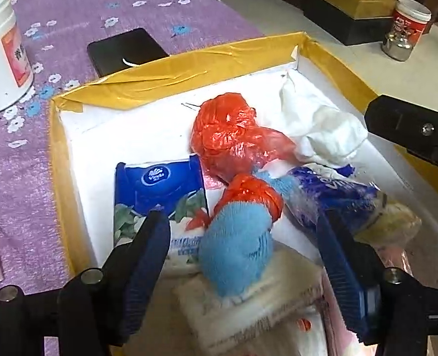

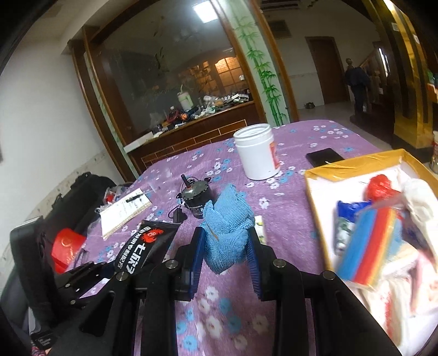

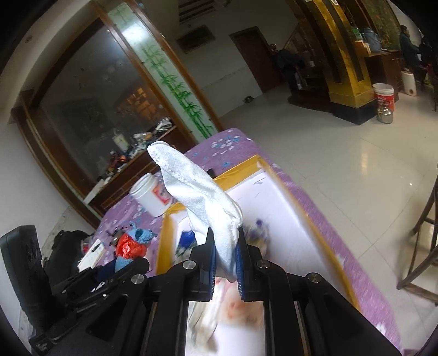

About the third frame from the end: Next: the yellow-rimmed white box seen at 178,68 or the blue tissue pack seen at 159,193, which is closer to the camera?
It's the blue tissue pack.
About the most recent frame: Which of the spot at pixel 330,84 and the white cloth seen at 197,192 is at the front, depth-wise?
The nearer one is the white cloth seen at 197,192.
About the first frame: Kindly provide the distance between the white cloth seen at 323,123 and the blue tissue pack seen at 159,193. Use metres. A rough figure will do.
My estimate is 0.12 m.
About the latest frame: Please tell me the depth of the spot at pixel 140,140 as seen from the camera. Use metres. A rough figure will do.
Somewhere near 1.23 m.
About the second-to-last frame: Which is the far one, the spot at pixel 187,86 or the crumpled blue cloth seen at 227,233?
I think the spot at pixel 187,86.
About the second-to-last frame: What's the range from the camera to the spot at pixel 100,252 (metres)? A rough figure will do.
0.33 m.
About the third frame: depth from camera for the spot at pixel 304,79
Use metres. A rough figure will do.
Maybe 2.36 m.
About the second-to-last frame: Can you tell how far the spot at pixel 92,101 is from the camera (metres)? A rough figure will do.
That's 1.15 m.
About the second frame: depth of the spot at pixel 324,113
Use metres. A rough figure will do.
Around 3.06 m.
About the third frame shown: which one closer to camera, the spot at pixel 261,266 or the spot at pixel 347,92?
The nearer one is the spot at pixel 261,266.
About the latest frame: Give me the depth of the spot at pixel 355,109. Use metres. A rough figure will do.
Its depth is about 1.24 m.
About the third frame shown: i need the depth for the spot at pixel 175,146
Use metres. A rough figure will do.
Estimated at 1.25 m.
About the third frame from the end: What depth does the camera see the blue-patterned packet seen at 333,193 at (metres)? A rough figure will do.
Depth: 0.17 m.
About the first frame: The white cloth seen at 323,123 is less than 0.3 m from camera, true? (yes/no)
yes
